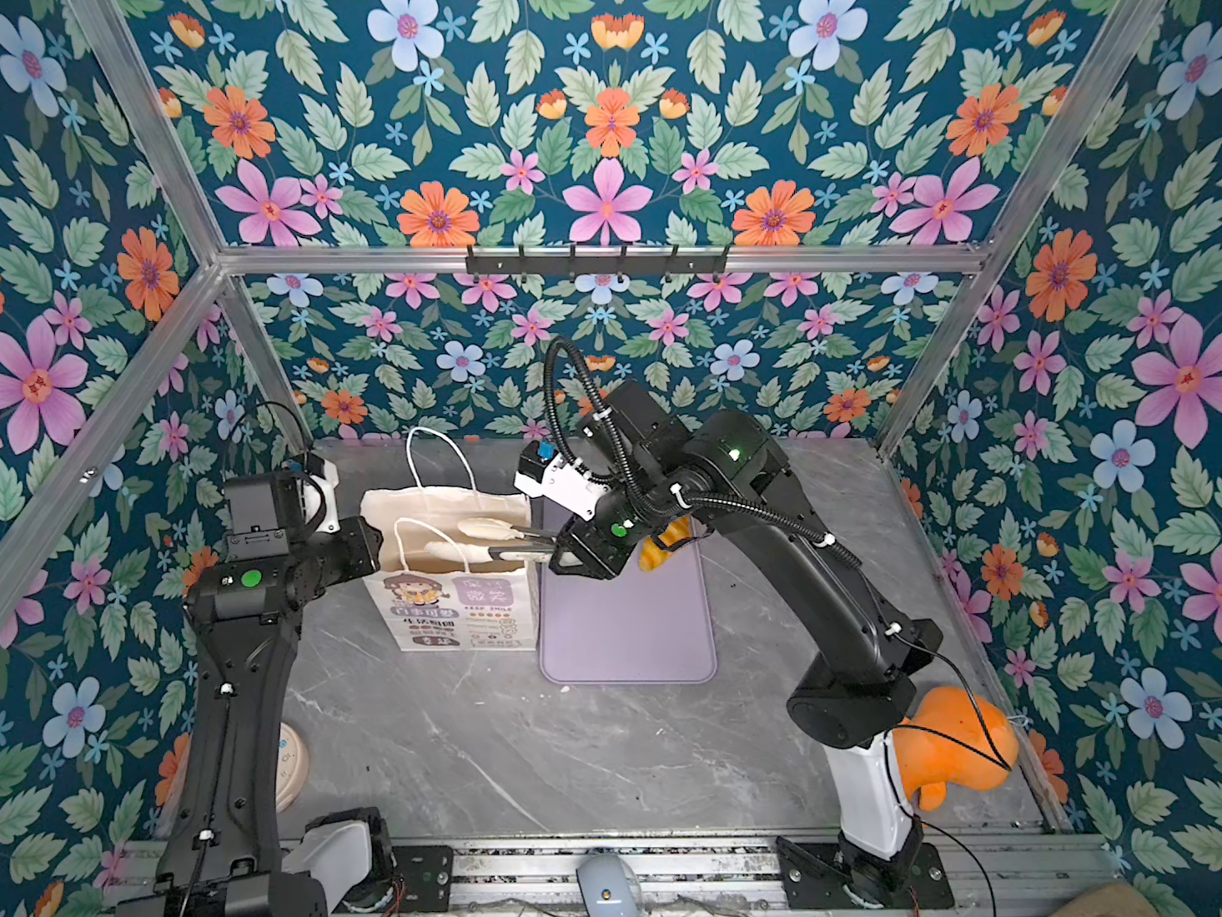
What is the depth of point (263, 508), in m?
0.55
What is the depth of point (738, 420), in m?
0.48
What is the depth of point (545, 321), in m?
1.06
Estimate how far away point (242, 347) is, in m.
1.06
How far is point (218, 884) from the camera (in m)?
0.39
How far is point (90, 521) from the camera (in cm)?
74.1
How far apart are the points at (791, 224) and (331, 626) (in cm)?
95.2
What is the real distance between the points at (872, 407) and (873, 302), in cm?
25.5
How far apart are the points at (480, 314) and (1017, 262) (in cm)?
83.4
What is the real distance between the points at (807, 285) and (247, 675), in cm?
96.6
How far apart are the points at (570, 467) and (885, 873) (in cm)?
54.4
